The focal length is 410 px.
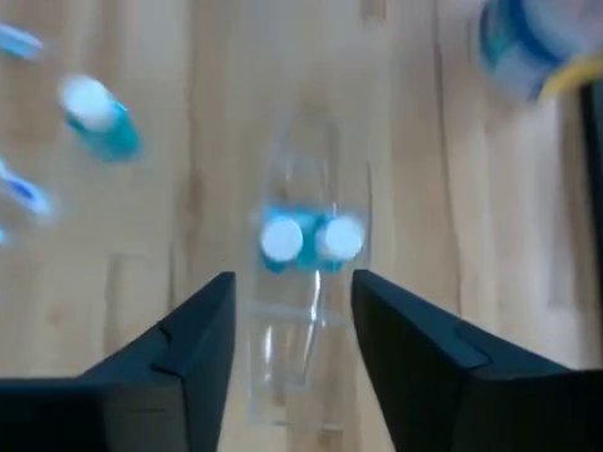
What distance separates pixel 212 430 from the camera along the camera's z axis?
0.259ft

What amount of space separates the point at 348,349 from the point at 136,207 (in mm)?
190

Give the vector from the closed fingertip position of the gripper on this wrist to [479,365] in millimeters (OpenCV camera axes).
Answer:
(26, 3, -46)

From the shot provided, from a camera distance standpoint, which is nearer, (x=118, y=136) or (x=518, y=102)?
(x=118, y=136)

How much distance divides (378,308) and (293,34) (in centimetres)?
30.4

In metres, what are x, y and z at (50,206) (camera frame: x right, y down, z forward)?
(-0.178, -0.014, 0.274)

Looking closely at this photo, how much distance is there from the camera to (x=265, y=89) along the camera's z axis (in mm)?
324

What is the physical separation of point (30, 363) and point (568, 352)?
413mm

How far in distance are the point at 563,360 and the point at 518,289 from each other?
0.225 ft

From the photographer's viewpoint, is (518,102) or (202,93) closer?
(202,93)

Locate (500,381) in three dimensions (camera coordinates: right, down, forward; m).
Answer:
(0.027, 0.021, 0.058)

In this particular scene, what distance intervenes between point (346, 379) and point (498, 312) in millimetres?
138

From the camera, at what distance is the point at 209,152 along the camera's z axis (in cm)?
30.7

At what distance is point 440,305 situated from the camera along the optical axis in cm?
33.6

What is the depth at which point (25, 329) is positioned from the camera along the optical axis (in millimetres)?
261

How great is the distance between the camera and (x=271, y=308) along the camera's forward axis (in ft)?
0.996

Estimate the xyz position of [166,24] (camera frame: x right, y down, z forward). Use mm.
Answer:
(-107, -160, 312)

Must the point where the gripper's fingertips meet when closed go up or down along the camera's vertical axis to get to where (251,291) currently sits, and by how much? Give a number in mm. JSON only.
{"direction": "down", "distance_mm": 31}

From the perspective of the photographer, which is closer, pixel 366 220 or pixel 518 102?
pixel 366 220

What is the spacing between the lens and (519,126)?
0.374 meters

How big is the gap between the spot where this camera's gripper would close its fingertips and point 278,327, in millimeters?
203

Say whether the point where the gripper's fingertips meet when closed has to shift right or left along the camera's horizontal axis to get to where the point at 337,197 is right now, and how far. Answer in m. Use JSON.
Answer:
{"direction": "right", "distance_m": 0.027}

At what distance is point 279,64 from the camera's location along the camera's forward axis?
330mm

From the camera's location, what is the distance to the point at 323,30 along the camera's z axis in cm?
34.3

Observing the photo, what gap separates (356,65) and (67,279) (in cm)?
28.0

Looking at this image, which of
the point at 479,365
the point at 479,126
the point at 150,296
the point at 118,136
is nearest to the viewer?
the point at 479,365

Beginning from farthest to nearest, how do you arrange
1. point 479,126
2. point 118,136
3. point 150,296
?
1. point 479,126
2. point 150,296
3. point 118,136
